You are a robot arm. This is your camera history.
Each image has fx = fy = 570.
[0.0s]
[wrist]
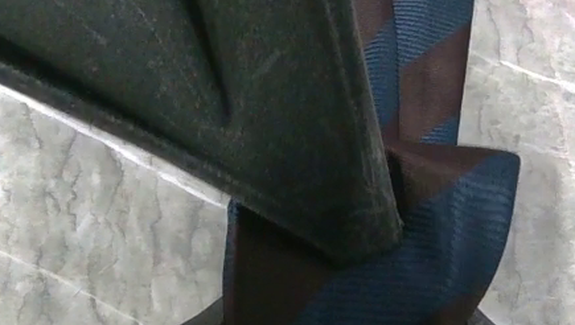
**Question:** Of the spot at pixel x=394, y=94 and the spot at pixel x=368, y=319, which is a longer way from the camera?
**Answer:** The spot at pixel x=394, y=94

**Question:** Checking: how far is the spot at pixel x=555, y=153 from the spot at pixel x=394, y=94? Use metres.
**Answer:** 0.050 metres

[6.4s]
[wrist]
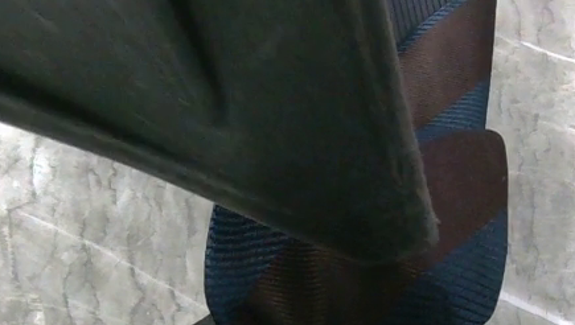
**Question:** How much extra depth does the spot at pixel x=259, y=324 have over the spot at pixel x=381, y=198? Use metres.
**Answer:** 0.029 metres

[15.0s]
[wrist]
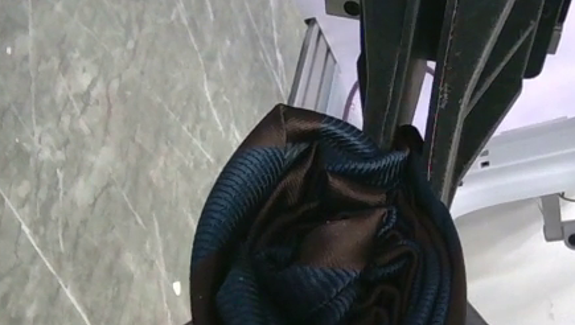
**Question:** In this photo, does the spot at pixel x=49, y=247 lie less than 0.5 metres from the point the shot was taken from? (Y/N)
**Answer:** Y

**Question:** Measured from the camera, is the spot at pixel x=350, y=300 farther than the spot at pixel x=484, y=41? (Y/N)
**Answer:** N

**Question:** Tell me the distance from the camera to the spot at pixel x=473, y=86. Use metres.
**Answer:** 0.138 metres

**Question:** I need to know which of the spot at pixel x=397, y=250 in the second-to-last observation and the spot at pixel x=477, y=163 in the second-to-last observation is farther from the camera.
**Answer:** The spot at pixel x=477, y=163 in the second-to-last observation

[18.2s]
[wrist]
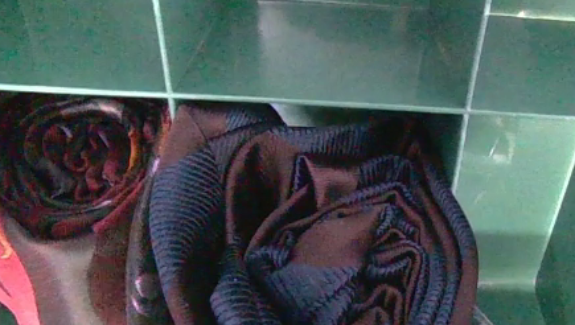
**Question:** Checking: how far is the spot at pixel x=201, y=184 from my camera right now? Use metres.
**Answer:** 0.107 metres

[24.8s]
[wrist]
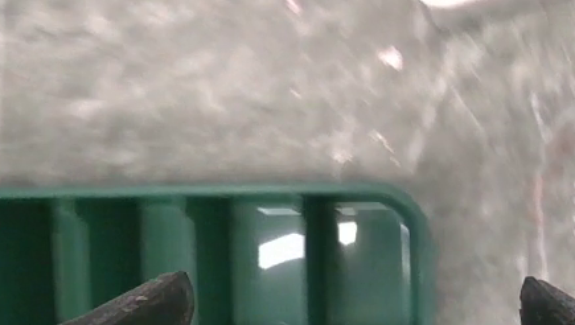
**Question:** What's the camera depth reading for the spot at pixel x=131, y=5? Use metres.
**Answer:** 0.392 metres

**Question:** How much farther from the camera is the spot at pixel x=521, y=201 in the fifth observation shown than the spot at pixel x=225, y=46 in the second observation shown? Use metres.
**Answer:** 0.261 metres

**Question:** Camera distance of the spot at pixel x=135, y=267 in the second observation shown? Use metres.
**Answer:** 0.176 metres

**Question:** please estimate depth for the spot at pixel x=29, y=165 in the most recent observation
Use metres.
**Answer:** 0.405 metres

